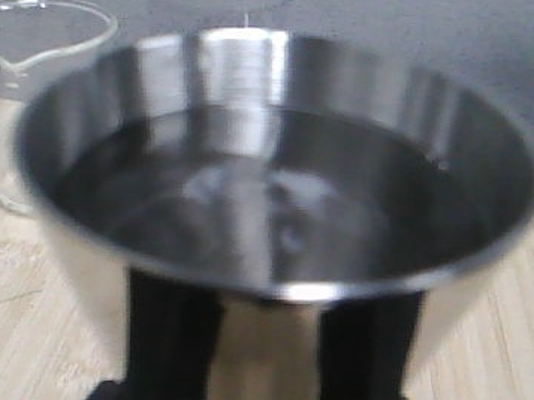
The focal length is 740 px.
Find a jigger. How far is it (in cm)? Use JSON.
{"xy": [283, 207], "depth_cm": 11.2}
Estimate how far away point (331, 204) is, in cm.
11.1
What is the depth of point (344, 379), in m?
0.07
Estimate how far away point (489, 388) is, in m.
0.20
